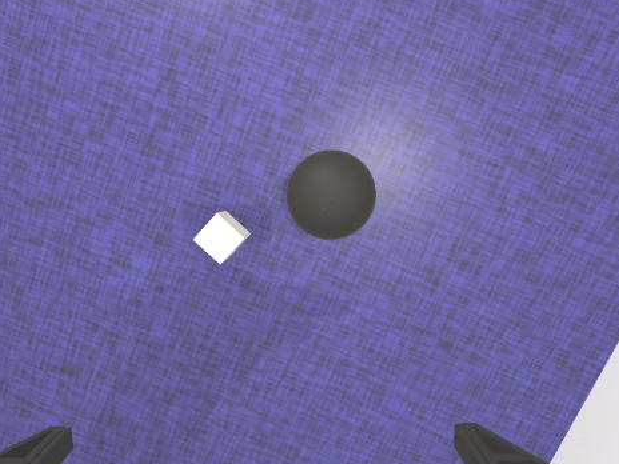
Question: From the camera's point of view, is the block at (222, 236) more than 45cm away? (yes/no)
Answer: No

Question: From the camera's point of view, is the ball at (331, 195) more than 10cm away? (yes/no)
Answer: Yes

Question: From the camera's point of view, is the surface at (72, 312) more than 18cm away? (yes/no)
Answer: Yes

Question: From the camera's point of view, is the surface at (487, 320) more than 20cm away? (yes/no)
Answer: Yes

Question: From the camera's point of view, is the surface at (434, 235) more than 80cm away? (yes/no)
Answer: No

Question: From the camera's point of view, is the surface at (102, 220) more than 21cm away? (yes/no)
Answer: Yes

